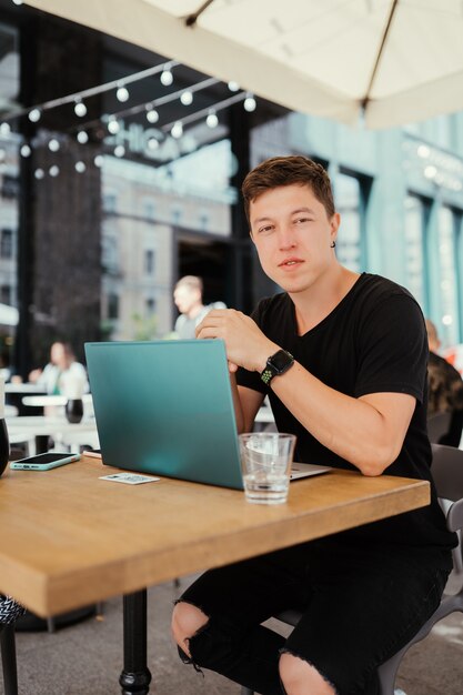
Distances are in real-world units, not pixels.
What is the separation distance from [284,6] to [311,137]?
633 centimetres

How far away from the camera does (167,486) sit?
116cm

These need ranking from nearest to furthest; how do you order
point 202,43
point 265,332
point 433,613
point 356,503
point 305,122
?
point 356,503, point 433,613, point 265,332, point 202,43, point 305,122

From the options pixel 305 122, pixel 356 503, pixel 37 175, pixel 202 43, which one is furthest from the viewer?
pixel 305 122

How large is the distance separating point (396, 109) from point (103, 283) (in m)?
4.85

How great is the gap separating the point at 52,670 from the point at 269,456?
5.16ft

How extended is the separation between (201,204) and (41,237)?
207cm

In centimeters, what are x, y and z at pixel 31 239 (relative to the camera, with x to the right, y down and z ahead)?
(-203, -110, 689)

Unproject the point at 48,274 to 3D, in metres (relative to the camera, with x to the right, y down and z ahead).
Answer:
(-1.88, -0.75, 6.96)

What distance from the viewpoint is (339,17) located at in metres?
2.59

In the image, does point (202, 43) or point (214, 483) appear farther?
point (202, 43)

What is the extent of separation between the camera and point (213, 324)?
1.33 meters

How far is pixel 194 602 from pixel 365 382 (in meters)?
0.57

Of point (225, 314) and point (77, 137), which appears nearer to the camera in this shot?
point (225, 314)

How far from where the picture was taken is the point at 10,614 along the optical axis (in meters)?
1.52

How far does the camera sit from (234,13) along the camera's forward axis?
246 centimetres

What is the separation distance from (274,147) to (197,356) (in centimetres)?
794

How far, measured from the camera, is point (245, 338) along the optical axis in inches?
50.6

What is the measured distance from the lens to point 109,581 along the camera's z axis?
74 cm

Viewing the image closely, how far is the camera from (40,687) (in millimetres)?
2033

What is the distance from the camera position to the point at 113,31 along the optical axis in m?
2.19

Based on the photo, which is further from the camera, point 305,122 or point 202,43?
point 305,122

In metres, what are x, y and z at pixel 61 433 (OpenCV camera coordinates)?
(-0.74, 0.37, 2.95)
